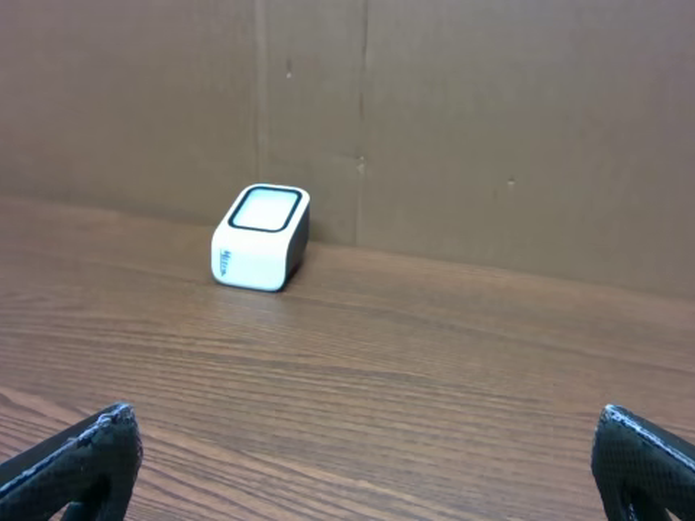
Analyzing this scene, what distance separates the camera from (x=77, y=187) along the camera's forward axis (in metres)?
0.79

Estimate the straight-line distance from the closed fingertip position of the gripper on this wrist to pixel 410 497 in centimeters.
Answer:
23.8

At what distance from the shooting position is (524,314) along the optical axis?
20.18 inches

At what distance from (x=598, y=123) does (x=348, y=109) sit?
30.0 cm

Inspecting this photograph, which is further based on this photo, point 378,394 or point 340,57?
point 340,57

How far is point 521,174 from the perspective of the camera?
0.57m

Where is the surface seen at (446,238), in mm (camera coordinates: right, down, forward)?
(134, -30, 630)

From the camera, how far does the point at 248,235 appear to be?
531 millimetres

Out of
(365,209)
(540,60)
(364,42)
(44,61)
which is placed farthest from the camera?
(44,61)

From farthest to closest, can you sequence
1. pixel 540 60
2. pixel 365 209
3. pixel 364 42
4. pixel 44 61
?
pixel 44 61 → pixel 365 209 → pixel 364 42 → pixel 540 60

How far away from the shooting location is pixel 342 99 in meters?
0.60

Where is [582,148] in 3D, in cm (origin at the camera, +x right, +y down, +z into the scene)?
(27.7, -13.2, 53.9)

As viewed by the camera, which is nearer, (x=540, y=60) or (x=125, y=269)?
(x=540, y=60)

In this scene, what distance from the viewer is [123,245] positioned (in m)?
0.65

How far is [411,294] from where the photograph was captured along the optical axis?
54.6 centimetres

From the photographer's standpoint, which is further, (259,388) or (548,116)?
(548,116)

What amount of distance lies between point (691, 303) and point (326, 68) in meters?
0.53

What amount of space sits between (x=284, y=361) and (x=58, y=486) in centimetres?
35.5

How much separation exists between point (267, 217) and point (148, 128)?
0.29m

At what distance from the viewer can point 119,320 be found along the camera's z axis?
476mm

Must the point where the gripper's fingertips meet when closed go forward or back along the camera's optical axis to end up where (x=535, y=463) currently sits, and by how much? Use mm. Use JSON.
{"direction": "forward", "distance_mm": 229}

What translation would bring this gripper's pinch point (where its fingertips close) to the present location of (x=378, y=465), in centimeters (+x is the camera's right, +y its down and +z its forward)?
(1.9, 10.6, 22.6)

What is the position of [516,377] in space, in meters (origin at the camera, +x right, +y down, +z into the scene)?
(0.151, 0.104, 0.413)

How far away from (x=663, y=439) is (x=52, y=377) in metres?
0.44

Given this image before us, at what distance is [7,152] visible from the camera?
0.81 meters

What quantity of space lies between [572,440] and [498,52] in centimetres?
41.6

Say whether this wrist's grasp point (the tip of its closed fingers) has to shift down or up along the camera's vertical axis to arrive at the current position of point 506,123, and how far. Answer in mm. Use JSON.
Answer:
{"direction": "up", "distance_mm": 198}
